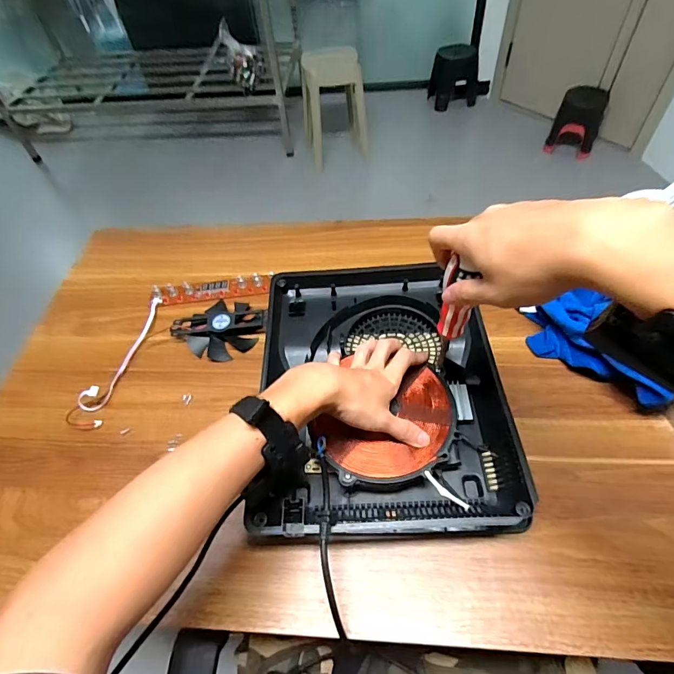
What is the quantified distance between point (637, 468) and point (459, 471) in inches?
7.52

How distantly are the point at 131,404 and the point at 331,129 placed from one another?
81.52 inches

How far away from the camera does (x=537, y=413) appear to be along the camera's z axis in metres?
0.49

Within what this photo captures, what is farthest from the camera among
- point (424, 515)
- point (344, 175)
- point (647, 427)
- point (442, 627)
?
point (344, 175)

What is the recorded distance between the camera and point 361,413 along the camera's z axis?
391mm

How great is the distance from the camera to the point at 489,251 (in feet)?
0.92

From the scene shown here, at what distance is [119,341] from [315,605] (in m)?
0.48

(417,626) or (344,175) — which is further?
(344,175)

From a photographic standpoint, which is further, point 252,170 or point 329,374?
point 252,170

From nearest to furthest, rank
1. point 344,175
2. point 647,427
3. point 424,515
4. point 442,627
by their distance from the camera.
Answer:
point 442,627, point 424,515, point 647,427, point 344,175

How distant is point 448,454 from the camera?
1.393 feet

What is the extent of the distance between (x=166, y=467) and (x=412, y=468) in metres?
0.24

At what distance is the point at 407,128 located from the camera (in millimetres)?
2569

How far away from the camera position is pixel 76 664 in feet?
0.71

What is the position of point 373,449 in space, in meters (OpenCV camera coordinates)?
(0.038, 0.117, 0.432)

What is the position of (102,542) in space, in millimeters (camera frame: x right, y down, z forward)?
(-138, 121, 246)

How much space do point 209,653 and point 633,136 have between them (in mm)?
2811

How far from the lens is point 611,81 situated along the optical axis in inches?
85.60

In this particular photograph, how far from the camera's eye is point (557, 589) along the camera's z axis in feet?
1.28

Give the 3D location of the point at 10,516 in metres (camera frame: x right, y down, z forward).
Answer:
(-0.374, 0.206, 0.477)

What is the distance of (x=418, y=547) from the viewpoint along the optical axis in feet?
1.38

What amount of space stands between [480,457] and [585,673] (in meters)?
0.31

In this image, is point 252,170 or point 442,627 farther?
point 252,170
